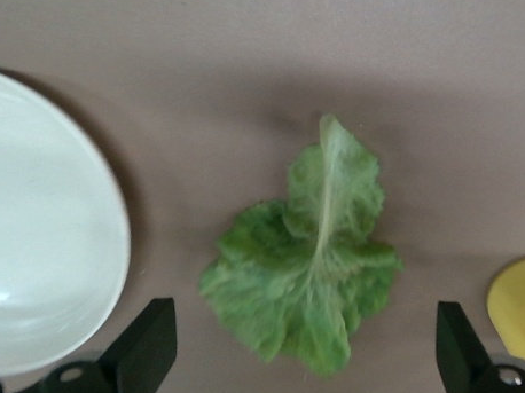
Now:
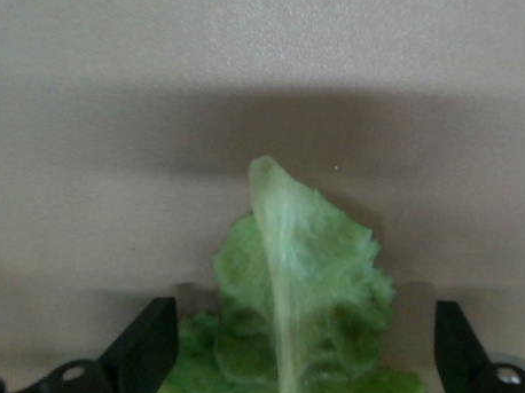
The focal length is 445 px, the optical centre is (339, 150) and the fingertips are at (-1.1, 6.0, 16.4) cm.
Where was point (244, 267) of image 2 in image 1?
[305, 173]
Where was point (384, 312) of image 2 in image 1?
[378, 207]
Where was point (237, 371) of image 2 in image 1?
[296, 229]
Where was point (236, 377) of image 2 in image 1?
[295, 232]
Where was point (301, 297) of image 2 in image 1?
[337, 189]
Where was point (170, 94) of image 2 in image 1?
[276, 74]
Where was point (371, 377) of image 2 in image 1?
[367, 244]
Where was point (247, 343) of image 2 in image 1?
[301, 215]
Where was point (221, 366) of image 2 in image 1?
[287, 225]
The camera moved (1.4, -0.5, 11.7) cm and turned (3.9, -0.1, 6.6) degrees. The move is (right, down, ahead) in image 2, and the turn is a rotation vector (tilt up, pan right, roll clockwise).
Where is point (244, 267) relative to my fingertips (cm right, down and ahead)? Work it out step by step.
In image 1: (305, 173)
Lens distortion: small
With the camera's turn undone = (305, 173) rotated by (-3.9, 0.1, -6.6) degrees = (310, 207)
Disparity in x = 310 - 244 = 66 px
Pixels from centre = 310 - 339 = -29 px
Depth = (focal length × move right - pixels from centre × move ahead) / disparity = (445 × 1.4 - (-29) × 11.7) / 66 = (623 - (-339.3)) / 66 = 962.3 / 66 = 14.6 cm
Right of the camera = (x - centre x) × depth / focal length = (244 - 339) × 14.6 / 445 = -3.1 cm
Down from the camera = (y - centre y) × depth / focal length = (267 - 150) × 14.6 / 445 = 3.8 cm
From the fingertips = (right, down, depth) - fingertips = (-3.1, 3.8, 14.6) - (-1.1, 6.0, 16.4) = (-2.0, -2.2, -1.8) cm
Between the fingers? no
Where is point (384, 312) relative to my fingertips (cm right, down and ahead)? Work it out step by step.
In image 1: (378, 207)
Lens distortion: small
With the camera's turn undone = (378, 207) rotated by (-3.9, 0.1, -6.6) degrees = (387, 233)
Disparity in y = 233 - 312 = -79 px
Pixels from centre = 233 - 150 = 83 px
Depth = (focal length × move down - pixels from centre × move ahead) / disparity = (445 × (-0.5) - 83 × 11.7) / (-79) = (-222.5 - 971.1) / (-79) = -1193.6 / (-79) = 15.1 cm
Right of the camera = (x - centre x) × depth / focal length = (384 - 339) × 15.1 / 445 = 1.5 cm
Down from the camera = (y - centre y) × depth / focal length = (312 - 150) × 15.1 / 445 = 5.5 cm
From the fingertips = (right, down, depth) - fingertips = (1.5, 5.5, 15.1) - (-1.1, 6.0, 16.4) = (2.6, -0.5, -1.3) cm
Between the fingers? maybe
